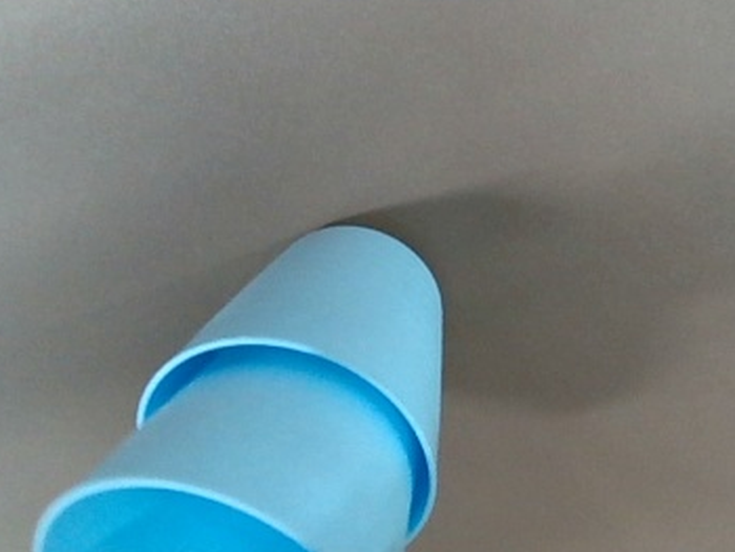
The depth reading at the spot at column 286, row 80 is 9.8 in.
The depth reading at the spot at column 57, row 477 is 13.3 in.
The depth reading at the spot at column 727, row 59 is 8.6 in.
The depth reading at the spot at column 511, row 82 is 9.3 in.
